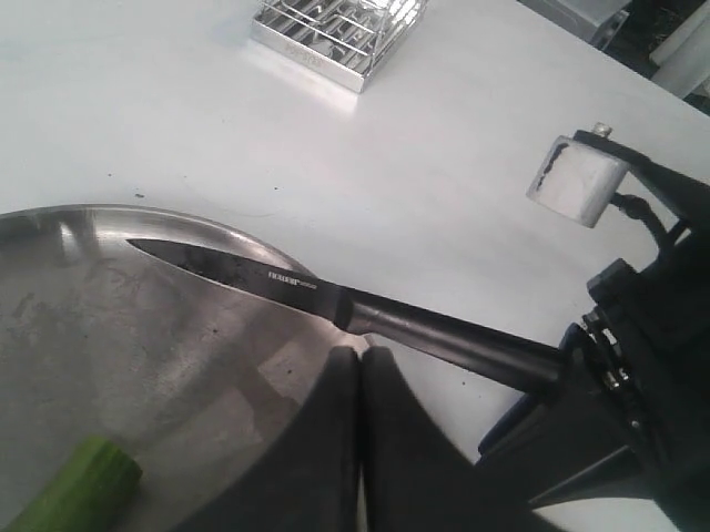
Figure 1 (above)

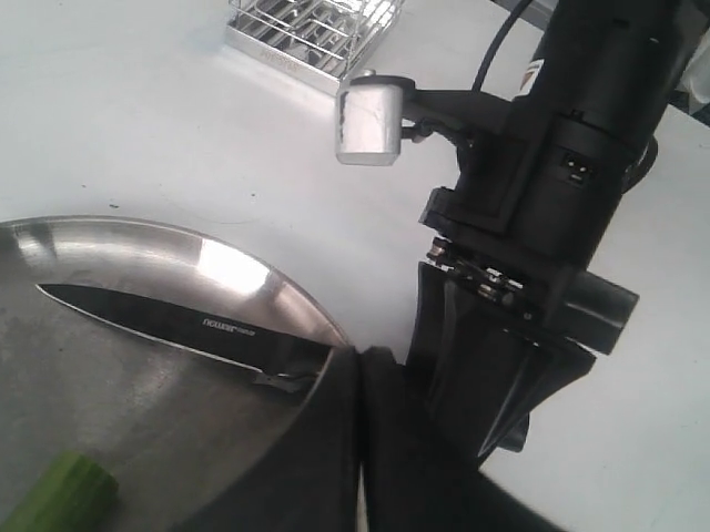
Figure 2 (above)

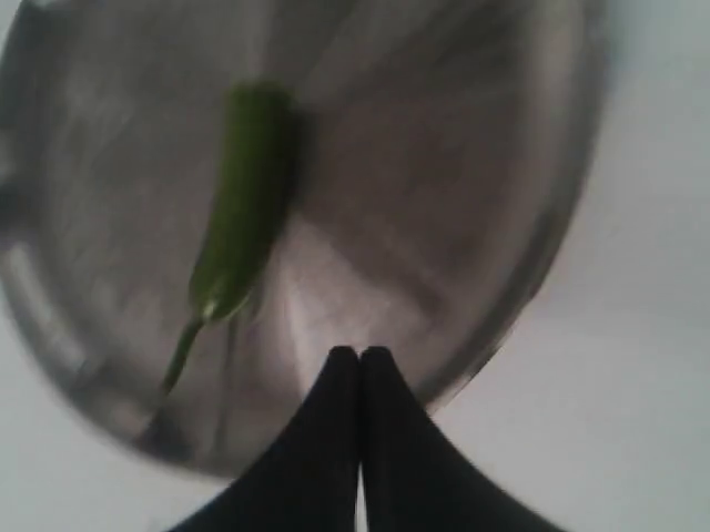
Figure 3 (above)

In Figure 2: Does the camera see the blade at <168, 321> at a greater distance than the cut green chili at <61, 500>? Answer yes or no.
yes
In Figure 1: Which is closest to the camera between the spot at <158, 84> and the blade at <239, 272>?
the blade at <239, 272>
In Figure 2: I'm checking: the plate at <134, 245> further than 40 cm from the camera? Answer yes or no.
no
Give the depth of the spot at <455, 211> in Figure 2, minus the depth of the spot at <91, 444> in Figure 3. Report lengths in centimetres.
-6.9 cm
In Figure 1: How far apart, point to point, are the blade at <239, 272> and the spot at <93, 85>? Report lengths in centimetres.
19.1 cm
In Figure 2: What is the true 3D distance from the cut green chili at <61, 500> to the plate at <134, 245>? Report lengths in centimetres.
12.4 cm
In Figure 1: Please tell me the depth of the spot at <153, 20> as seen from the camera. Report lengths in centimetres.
40.2 cm
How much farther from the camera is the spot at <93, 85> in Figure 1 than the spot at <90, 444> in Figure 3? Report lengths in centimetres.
7.7 cm
